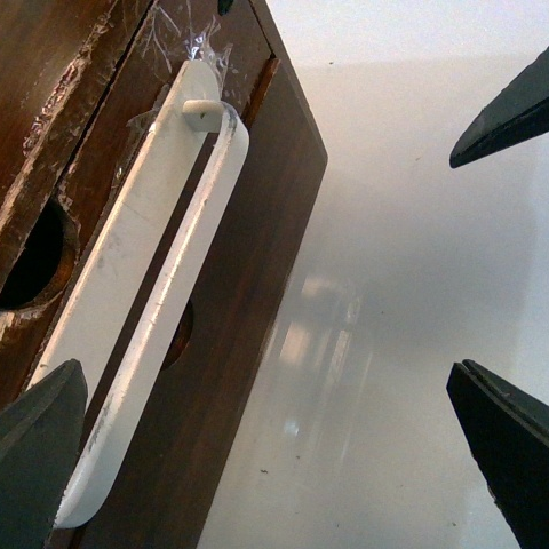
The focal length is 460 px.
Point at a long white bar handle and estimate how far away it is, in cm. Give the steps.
Location: (157, 286)
Opposite edges: (96, 513), (223, 103)
Size in pixels = √((223 − 96)² + (513 − 103)²) = 429 px
Actual size ≈ 15.2 cm
Depth = focal length × actual size / size in pixels = 460 × 15.2 / 429 = 16.3 cm
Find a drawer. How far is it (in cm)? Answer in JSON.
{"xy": [103, 172], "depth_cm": 16.6}
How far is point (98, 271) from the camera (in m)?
0.164
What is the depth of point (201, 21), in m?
0.199
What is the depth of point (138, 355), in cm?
14.7
